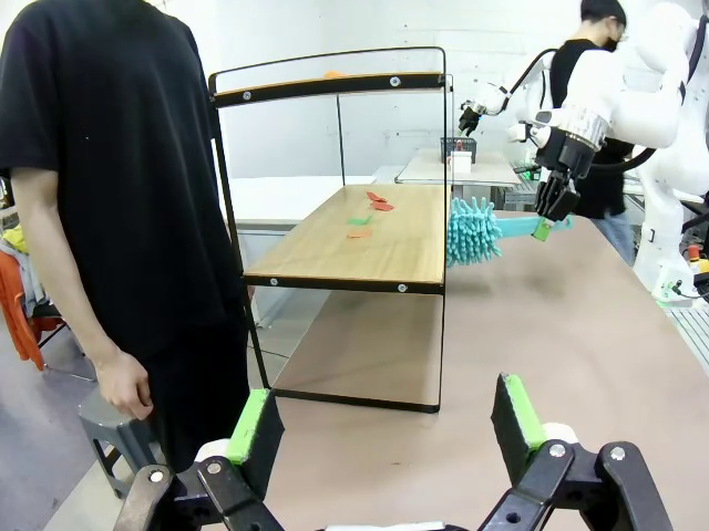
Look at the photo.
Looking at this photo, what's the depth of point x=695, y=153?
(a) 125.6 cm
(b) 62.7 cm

b

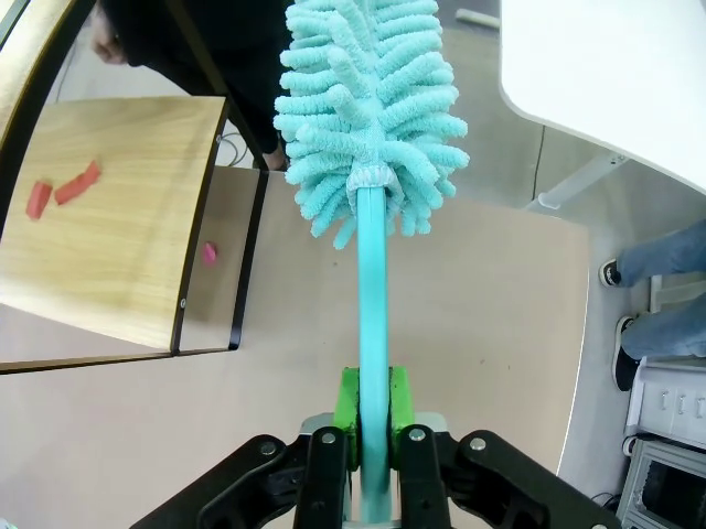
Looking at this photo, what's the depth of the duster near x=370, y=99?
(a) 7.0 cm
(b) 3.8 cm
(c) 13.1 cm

c

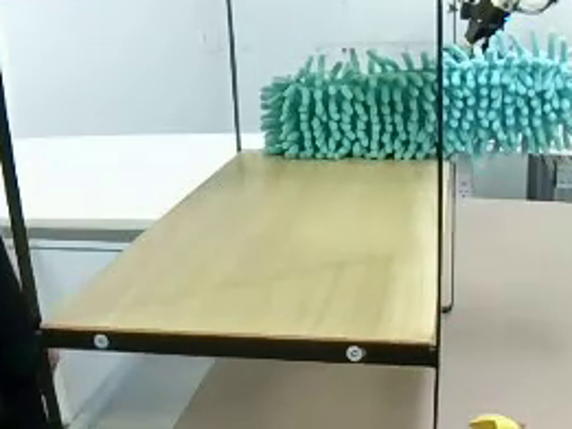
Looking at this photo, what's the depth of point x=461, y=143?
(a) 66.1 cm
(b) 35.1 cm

a

